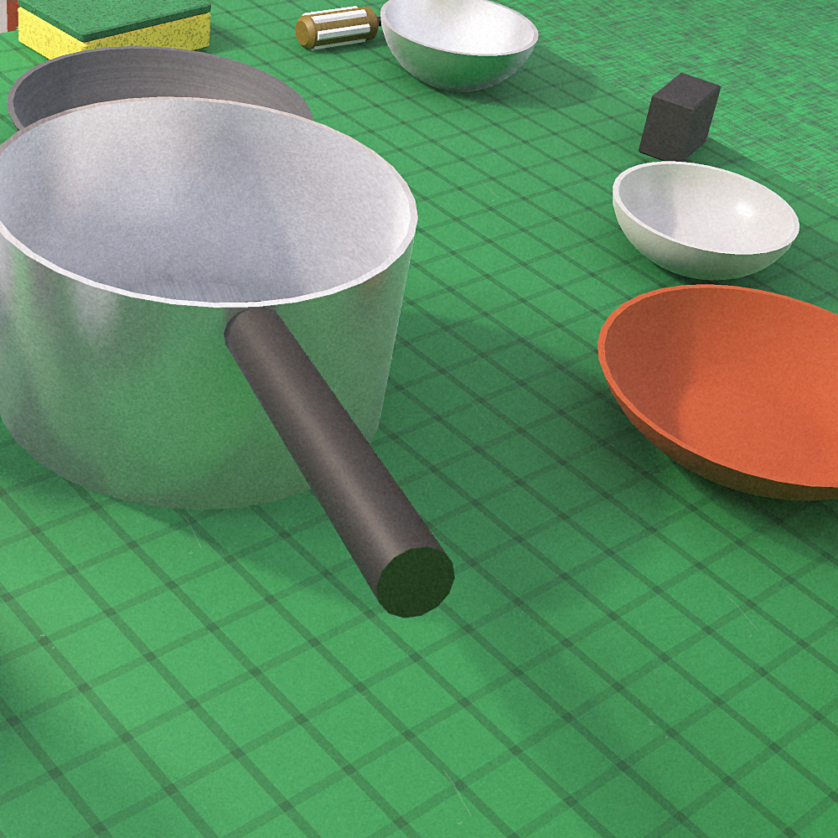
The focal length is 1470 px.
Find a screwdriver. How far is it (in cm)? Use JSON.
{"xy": [337, 28], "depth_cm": 94.0}
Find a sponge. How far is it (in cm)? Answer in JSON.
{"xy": [112, 24], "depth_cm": 86.1}
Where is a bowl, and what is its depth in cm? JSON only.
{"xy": [458, 34], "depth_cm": 96.4}
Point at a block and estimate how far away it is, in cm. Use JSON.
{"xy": [679, 118], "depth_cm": 86.6}
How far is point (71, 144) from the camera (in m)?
0.627
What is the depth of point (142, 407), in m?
0.541
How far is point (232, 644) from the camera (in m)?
0.517
